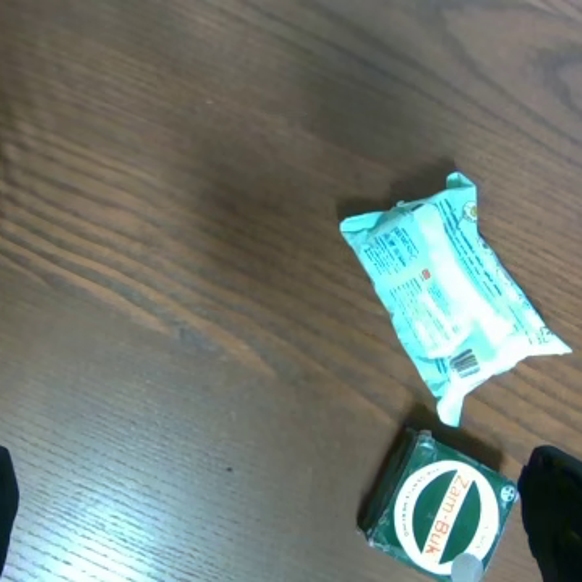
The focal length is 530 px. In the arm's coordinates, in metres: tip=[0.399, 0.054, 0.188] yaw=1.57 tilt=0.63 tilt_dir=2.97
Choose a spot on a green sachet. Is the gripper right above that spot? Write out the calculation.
Green sachet: at (438, 516)
Where the gripper would land: (218, 411)
Error right in the image ≈ 0.112 m
Error up in the image ≈ -0.051 m
Image right, in the arm's axes = (cos(yaw), sin(yaw)) = (cos(1.57), sin(1.57)) = (0.001, 1.000)
Image up, in the arm's axes = (-sin(yaw), cos(yaw)) = (-1.000, 0.001)
Move = error right × image right + error up × image up = 0.112 × (0.001, 1.000) + (-0.051) × (-1.000, 0.001) = (0.051, 0.112) m
Goal = tip + move = (0.399, 0.054) + (0.051, 0.112) = (0.450, 0.166) m
Length of the move = √(0.051² + 0.112²) = 0.123 m
Lined up (within 0.02 m)? 0.123 ≥ 0.02, so no
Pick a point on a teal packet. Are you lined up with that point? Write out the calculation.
Teal packet: at (451, 291)
Where the gripper would land: (218, 411)
Error right in the image ≈ 0.119 m
Error up in the image ≈ 0.063 m
Image right, in the arm's axes = (cos(yaw), sin(yaw)) = (cos(1.57), sin(1.57)) = (0.001, 1.000)
Image up, in the arm's axes = (-sin(yaw), cos(yaw)) = (-1.000, 0.001)
Move = error right × image right + error up × image up = 0.119 × (0.001, 1.000) + 0.063 × (-1.000, 0.001) = (-0.063, 0.119) m
Goal = tip + move = (0.399, 0.054) + (-0.063, 0.119) = (0.336, 0.173) m
Length of the move = √((-0.063)² + 0.119²) = 0.135 m
Lined up (within 0.02 m)? 0.135 ≥ 0.02, so no
